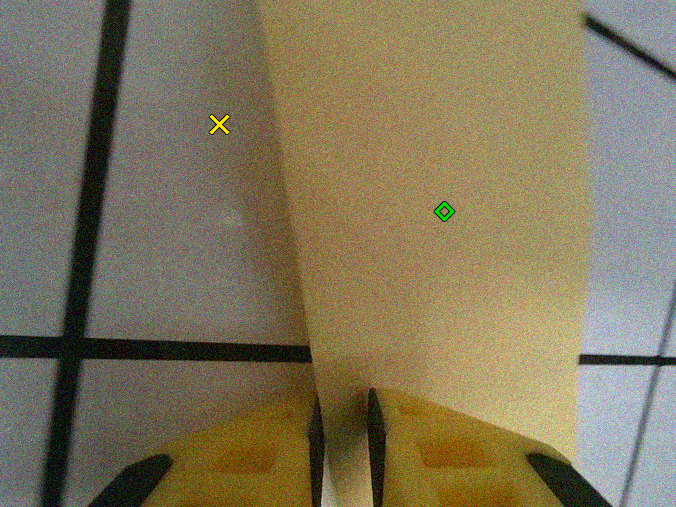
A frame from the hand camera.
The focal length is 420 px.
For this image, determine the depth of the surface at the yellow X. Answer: 79 millimetres
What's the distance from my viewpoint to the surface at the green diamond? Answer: 106 millimetres
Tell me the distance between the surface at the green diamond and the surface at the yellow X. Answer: 58 millimetres
